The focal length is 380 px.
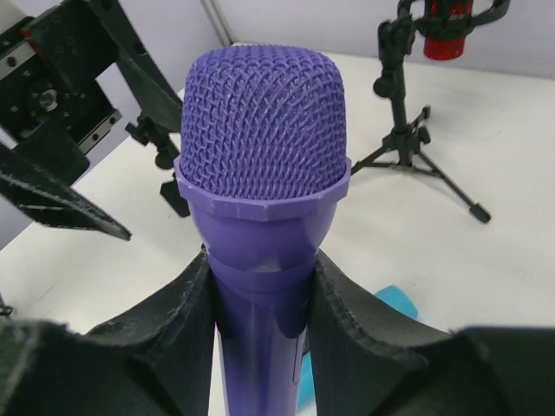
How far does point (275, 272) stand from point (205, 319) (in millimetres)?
24

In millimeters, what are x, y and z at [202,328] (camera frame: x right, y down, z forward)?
(-19, 30, 92)

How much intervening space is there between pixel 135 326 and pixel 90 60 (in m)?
0.240

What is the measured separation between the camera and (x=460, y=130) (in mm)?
490

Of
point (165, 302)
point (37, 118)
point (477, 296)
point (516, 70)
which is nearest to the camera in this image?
point (165, 302)

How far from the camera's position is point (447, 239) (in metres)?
0.403

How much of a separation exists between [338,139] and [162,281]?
1.497 feet

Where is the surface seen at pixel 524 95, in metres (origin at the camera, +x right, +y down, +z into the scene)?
(0.320, -0.146, 0.494)

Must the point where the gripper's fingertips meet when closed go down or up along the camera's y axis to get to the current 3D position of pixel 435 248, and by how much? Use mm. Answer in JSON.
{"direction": "down", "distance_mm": 25}

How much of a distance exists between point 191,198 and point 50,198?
0.177 meters

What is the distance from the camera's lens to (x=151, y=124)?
380mm

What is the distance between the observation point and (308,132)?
9.1 centimetres

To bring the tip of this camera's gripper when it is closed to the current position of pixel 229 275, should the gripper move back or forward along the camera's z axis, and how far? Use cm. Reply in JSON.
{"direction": "back", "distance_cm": 3.9}

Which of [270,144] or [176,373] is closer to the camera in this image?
[176,373]

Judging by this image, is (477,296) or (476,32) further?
(476,32)

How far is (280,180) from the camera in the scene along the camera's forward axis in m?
0.092

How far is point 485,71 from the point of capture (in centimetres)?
57.0

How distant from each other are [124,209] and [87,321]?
0.202 meters

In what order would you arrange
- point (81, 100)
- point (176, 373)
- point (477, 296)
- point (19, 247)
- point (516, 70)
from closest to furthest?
point (176, 373) → point (81, 100) → point (477, 296) → point (516, 70) → point (19, 247)

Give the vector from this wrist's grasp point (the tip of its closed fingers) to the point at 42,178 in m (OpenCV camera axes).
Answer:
(-0.132, -0.035, 0.065)

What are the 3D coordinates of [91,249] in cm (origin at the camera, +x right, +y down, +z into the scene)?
(-30.5, 6.7, 59.8)

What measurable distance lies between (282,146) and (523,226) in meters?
0.387

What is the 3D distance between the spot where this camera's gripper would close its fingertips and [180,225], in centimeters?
43.3

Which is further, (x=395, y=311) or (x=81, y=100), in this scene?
(x=81, y=100)

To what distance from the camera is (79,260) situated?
590mm

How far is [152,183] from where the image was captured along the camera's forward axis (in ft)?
2.141

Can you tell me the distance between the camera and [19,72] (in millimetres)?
221
